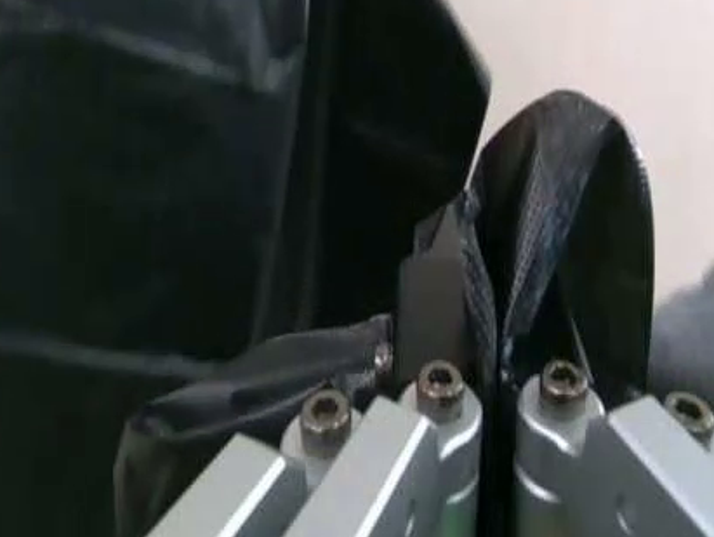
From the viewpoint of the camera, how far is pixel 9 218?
27.5 centimetres

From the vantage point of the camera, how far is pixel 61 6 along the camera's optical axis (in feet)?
0.867

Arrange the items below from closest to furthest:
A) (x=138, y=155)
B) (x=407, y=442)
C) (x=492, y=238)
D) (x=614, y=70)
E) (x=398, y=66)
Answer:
1. (x=407, y=442)
2. (x=492, y=238)
3. (x=138, y=155)
4. (x=398, y=66)
5. (x=614, y=70)

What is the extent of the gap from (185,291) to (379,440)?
24.0 cm

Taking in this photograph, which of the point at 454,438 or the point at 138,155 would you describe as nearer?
the point at 454,438

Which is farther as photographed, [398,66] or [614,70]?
[614,70]

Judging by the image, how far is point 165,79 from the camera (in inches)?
11.05

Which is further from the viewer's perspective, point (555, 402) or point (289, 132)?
point (289, 132)

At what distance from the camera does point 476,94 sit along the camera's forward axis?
1.286 ft

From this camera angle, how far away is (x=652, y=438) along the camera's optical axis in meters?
0.072

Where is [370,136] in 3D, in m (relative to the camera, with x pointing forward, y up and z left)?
(0.359, 0.063, -0.010)

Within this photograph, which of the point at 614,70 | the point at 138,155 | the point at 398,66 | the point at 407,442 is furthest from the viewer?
the point at 614,70

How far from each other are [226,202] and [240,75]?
49 millimetres

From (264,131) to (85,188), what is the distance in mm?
87

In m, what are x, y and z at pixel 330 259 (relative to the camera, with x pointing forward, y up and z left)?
(0.360, 0.004, 0.015)

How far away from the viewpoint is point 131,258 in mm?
291

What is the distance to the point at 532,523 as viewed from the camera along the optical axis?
9.0 cm

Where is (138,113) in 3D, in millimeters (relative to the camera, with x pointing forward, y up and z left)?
(280, 56, 104)

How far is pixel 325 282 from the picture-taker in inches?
14.17

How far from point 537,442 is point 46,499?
28.4 centimetres

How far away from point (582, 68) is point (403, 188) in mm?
242

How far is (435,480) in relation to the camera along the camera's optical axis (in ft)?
0.273

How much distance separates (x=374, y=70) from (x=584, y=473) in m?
0.294
